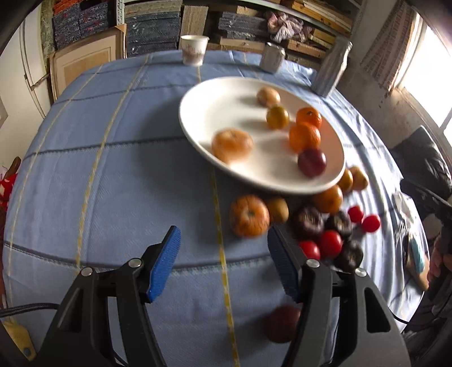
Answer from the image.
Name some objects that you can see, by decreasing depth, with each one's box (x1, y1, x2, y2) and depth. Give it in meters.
- silver can: [260, 42, 286, 73], 0.370 m
- paper cup: [180, 35, 209, 66], 0.327 m
- silver bottle: [311, 36, 352, 97], 0.318 m
- small brown fruit: [257, 87, 281, 108], 0.271 m
- white plate: [179, 77, 345, 194], 0.254 m
- orange tomato: [296, 107, 322, 129], 0.245 m
- orange tomato: [289, 123, 321, 153], 0.207 m
- small brown fruit: [350, 166, 369, 191], 0.200 m
- small brown fruit: [337, 168, 353, 194], 0.199 m
- red cherry tomato: [347, 205, 364, 224], 0.187 m
- dark brown mushroom: [292, 206, 324, 240], 0.168 m
- small brown fruit: [266, 198, 289, 224], 0.165 m
- red cherry tomato: [318, 230, 342, 259], 0.154 m
- red cherry tomato: [299, 241, 321, 260], 0.145 m

